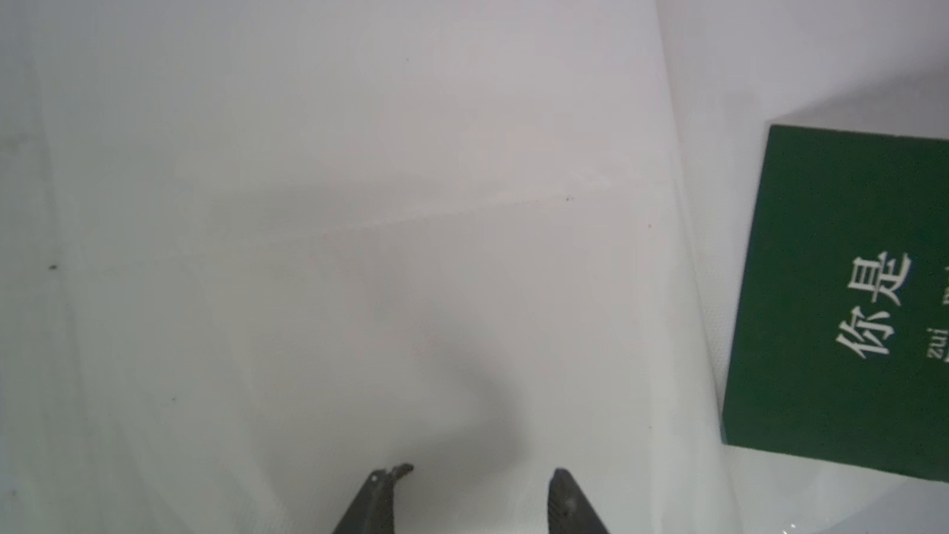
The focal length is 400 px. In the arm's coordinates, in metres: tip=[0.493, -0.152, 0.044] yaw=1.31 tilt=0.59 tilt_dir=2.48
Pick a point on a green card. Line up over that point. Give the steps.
Green card: at (869, 369)
Going straight down, the gripper lands at: (440, 449)
Error right in the image ≈ 0.138 m
Error up in the image ≈ 0.018 m
Image right, in the arm's axes = (cos(yaw), sin(yaw)) = (cos(1.31), sin(1.31)) = (0.258, 0.966)
Image up, in the arm's axes = (-sin(yaw), cos(yaw)) = (-0.966, 0.258)
Move = error right × image right + error up × image up = 0.138 × (0.258, 0.966) + 0.018 × (-0.966, 0.258) = (0.018, 0.138) m
New position = tip + move = (0.493, -0.152) + (0.018, 0.138) = (0.511, -0.014) m
Distance to move = √(0.018² + 0.138²) = 0.139 m
Lined up already (within 0.02 m)? 0.139 ≥ 0.02, so no
